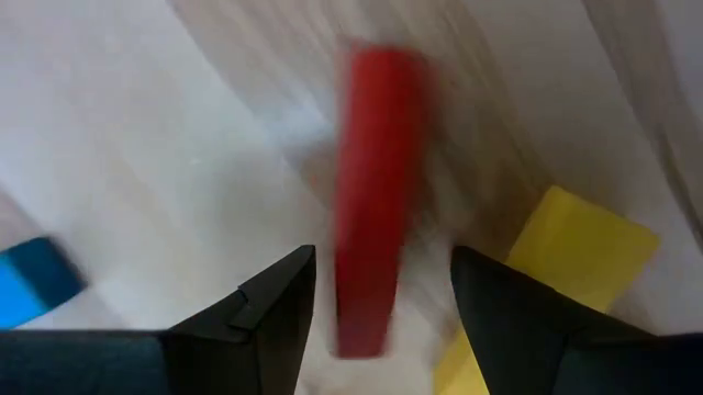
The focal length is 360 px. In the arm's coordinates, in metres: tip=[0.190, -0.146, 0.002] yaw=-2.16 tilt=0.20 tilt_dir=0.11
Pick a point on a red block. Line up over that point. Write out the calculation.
Red block: pixel (387, 108)
Where the gripper would land: (387, 262)
Offset right in the picture ~ 0.000 m
Offset up in the picture ~ 0.045 m
Picture right, in the arm's axes = (cos(yaw), sin(yaw)) = (cos(-2.16), sin(-2.16)) = (-0.556, -0.831)
Picture up, in the arm's axes = (-sin(yaw), cos(yaw)) = (0.831, -0.556)
Move = offset right * picture right + offset up * picture up = 0.000 * (-0.556, -0.831) + 0.045 * (0.831, -0.556) = (0.037, -0.025) m
New position = tip + move = (0.190, -0.146) + (0.037, -0.025) = (0.227, -0.171) m
Length of the move = sqrt(0.037**2 + (-0.025)**2) = 0.045 m
Lined up before the move (within 0.02 m)? 0.045 >= 0.02, so no
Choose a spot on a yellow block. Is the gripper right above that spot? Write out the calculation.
Yellow block: pixel (582, 250)
Where the gripper would land: (387, 262)
Offset right in the picture ~ 0.047 m
Offset up in the picture ~ 0.011 m
Picture right, in the arm's axes = (cos(yaw), sin(yaw)) = (cos(-2.16), sin(-2.16)) = (-0.556, -0.831)
Picture up, in the arm's axes = (-sin(yaw), cos(yaw)) = (0.831, -0.556)
Move = offset right * picture right + offset up * picture up = 0.047 * (-0.556, -0.831) + 0.011 * (0.831, -0.556) = (-0.017, -0.045) m
New position = tip + move = (0.190, -0.146) + (-0.017, -0.045) = (0.173, -0.191) m
Length of the move = sqrt((-0.017)**2 + (-0.045)**2) = 0.048 m
Lined up (within 0.02 m)? 0.048 >= 0.02, so no
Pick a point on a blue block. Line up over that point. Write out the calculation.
Blue block: pixel (40, 280)
Where the gripper would land: (387, 262)
Offset right in the picture ~ -0.113 m
Offset up in the picture ~ -0.008 m
Picture right, in the arm's axes = (cos(yaw), sin(yaw)) = (cos(-2.16), sin(-2.16)) = (-0.556, -0.831)
Picture up, in the arm's axes = (-sin(yaw), cos(yaw)) = (0.831, -0.556)
Move = offset right * picture right + offset up * picture up = -0.113 * (-0.556, -0.831) + (-0.008) * (0.831, -0.556) = (0.056, 0.098) m
New position = tip + move = (0.190, -0.146) + (0.056, 0.098) = (0.246, -0.048) m
Length of the move = sqrt(0.056**2 + 0.098**2) = 0.113 m
Lined up before the move (within 0.02 m)? 0.113 >= 0.02, so no
